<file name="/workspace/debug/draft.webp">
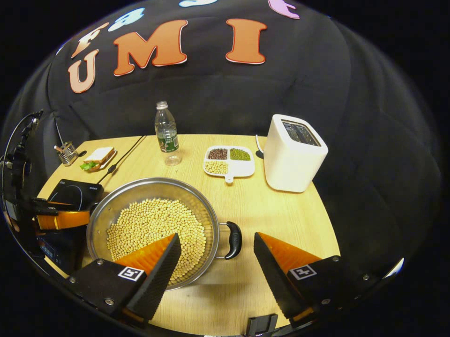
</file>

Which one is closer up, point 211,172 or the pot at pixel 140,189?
The pot at pixel 140,189.

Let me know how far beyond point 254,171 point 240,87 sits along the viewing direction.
Around 12.0 cm.

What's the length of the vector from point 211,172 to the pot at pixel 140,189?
Around 19.7 cm.

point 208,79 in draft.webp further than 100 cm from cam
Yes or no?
No.

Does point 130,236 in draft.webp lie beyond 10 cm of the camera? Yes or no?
Yes.

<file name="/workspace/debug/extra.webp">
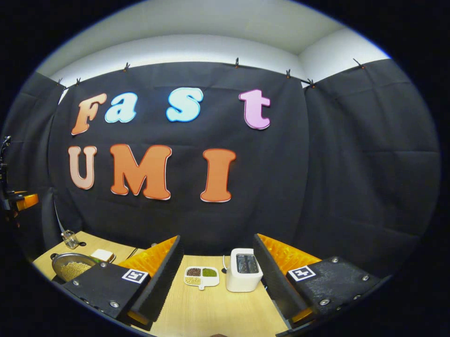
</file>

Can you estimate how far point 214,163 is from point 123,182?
Around 46.6 cm.

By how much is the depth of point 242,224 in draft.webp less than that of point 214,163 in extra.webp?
41.0 cm.

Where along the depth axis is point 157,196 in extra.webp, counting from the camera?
Around 68.2 cm.

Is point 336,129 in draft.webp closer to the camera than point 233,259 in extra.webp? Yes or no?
No.

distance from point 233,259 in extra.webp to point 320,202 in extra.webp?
Around 56.0 cm.

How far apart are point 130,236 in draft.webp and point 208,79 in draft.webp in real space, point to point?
Around 65.5 cm.

